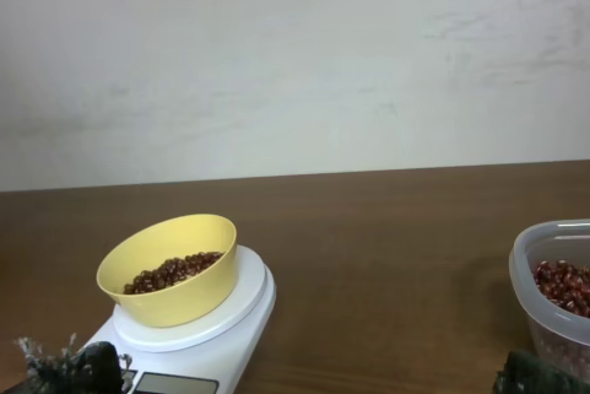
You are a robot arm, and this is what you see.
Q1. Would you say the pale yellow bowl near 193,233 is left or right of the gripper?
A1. left

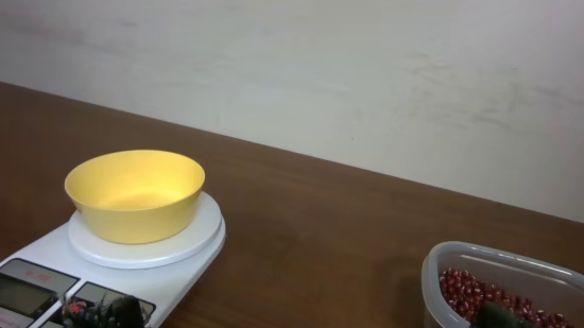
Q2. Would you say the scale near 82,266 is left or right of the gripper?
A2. left

